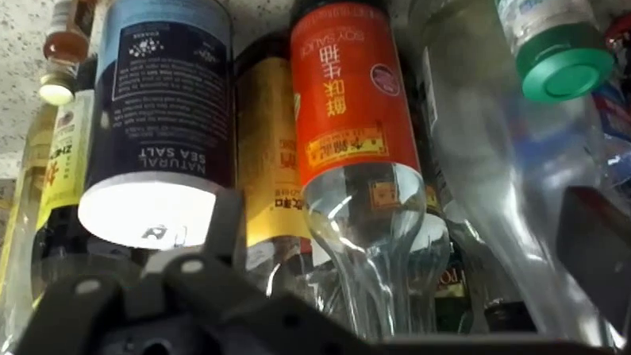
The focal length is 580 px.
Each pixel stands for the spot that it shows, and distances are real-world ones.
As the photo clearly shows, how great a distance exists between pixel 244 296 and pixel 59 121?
0.33 metres

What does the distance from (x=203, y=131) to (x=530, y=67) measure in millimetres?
169

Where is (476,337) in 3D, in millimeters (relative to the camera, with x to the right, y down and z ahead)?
(27, 27, 101)

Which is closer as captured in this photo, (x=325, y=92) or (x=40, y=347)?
(x=40, y=347)

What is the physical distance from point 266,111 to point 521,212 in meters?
0.16

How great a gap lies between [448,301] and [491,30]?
0.659ft

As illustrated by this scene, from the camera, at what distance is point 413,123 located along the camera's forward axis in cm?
38.6

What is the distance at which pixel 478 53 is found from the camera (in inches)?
14.06

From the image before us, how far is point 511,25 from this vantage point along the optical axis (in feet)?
0.96

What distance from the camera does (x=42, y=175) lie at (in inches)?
16.50

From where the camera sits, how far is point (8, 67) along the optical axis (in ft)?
1.34

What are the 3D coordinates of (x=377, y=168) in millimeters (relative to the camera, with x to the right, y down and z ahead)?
(32, -5, 304)

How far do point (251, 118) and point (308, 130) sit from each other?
0.210 ft

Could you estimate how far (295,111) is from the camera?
1.137 feet

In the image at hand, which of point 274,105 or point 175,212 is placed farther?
point 274,105

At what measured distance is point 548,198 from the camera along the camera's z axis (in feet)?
1.03

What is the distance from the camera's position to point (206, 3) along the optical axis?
35.9 cm

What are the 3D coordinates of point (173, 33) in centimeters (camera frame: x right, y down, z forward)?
(-8.3, -8.4, 33.3)

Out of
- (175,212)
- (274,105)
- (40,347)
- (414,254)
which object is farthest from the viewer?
(274,105)

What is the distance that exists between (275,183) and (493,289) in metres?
0.17

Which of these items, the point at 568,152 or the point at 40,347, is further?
the point at 568,152

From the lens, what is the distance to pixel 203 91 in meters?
0.33

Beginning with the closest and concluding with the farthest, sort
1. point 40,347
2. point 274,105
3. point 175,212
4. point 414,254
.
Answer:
point 40,347, point 175,212, point 414,254, point 274,105
